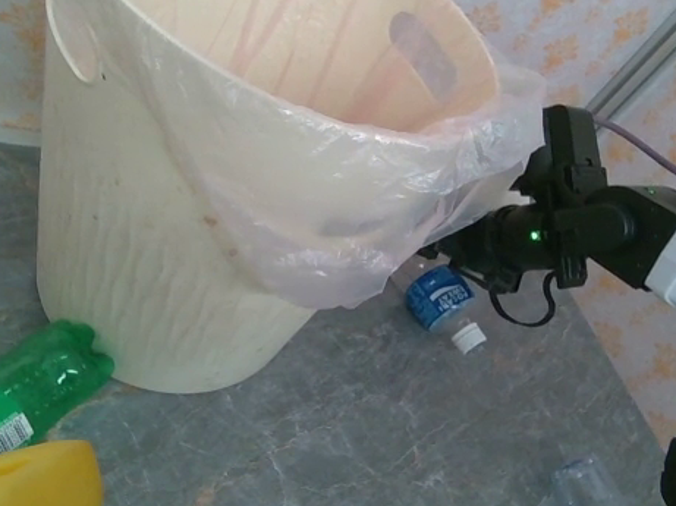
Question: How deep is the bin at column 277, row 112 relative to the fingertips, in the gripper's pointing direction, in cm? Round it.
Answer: 16 cm

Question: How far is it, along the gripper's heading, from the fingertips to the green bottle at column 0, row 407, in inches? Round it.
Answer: 7 in

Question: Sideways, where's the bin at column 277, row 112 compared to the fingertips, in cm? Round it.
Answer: 4 cm to the left

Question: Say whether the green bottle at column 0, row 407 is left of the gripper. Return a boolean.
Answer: True

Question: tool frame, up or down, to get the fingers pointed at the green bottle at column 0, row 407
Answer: Down

